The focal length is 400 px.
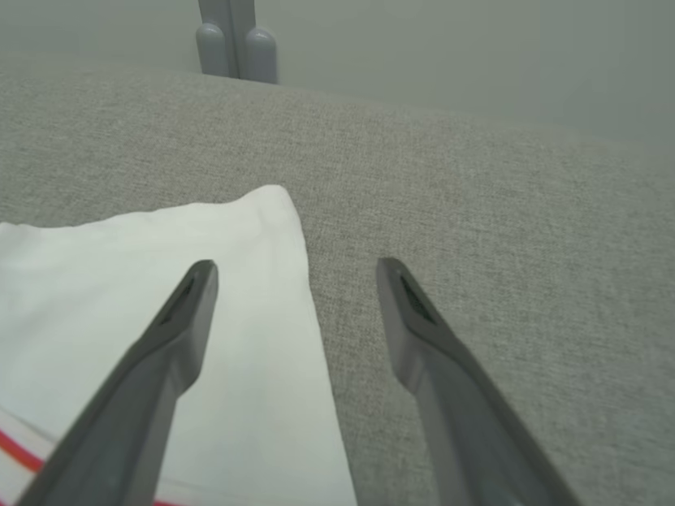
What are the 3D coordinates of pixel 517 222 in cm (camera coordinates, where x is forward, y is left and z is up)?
(19.1, -7.9, 1.4)

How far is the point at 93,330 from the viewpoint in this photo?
131 mm

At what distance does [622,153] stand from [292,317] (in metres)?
0.21

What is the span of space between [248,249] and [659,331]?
161mm

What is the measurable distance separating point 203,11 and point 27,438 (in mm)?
497

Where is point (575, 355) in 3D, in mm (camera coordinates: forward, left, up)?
(157, -85, -37)

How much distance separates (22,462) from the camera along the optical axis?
0.11m

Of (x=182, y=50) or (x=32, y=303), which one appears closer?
(x=32, y=303)

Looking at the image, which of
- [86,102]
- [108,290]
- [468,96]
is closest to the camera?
[108,290]

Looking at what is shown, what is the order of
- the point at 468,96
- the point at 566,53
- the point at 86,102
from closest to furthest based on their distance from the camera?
the point at 86,102, the point at 566,53, the point at 468,96

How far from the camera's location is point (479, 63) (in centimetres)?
47.2

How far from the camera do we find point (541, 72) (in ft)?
1.55

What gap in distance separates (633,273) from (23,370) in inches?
9.35

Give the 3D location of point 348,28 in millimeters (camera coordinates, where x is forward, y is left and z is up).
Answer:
(456, -13, 258)

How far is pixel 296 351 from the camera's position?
5.56 inches

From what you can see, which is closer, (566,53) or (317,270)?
(317,270)

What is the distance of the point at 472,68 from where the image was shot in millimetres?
478

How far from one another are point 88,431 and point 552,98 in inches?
22.20

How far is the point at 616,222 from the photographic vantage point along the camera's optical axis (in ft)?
0.66

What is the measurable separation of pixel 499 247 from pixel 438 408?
0.12 metres

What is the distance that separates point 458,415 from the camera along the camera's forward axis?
72 mm

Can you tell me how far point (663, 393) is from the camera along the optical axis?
155 mm

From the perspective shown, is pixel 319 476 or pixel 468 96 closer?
pixel 319 476
